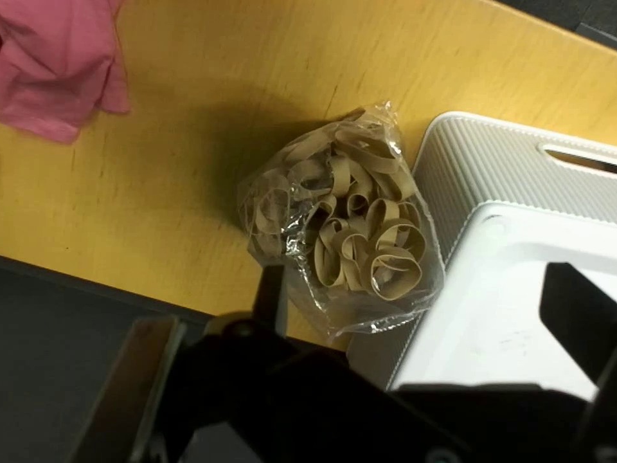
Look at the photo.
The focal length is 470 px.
Q1. Give a pixel on the white basket, and its distance along the optical axis in cm.
A1. (481,361), 40.9 cm

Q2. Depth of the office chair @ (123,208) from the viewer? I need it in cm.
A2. not found

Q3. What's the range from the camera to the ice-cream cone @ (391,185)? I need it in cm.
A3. not found

